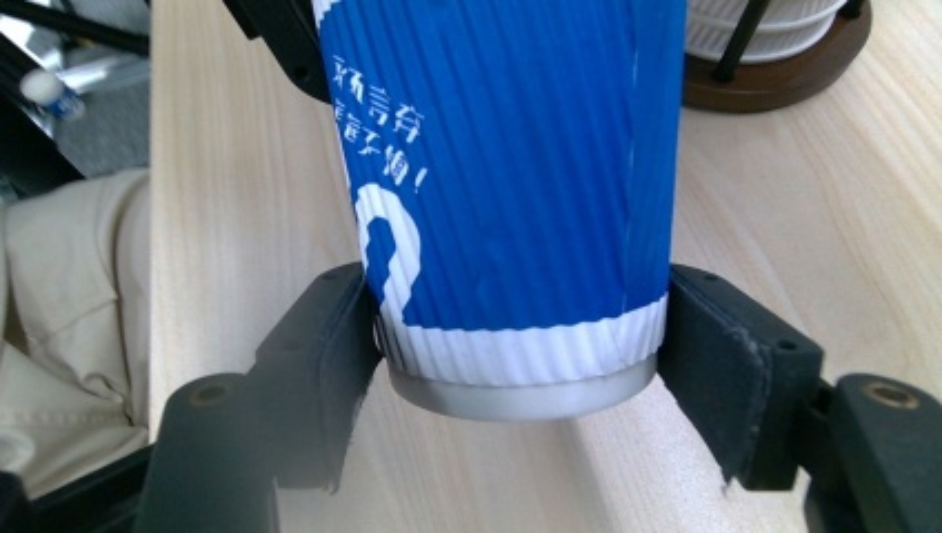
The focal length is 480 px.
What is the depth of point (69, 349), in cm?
25.8
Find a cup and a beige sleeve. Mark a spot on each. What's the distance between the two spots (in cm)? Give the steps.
Cup: at (505, 98), depth ~ 6.0 cm
Beige sleeve: at (74, 371), depth ~ 25.2 cm
Offset in the image plane ~ 22.6 cm
Depth offset = 25.2 - 6.0 = 19.2 cm
Straight-line distance = sqrt(offset in the image plane**2 + depth offset**2) = sqrt(22.6**2 + 19.2**2) = 29.7 cm
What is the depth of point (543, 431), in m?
0.16
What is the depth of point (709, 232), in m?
0.18
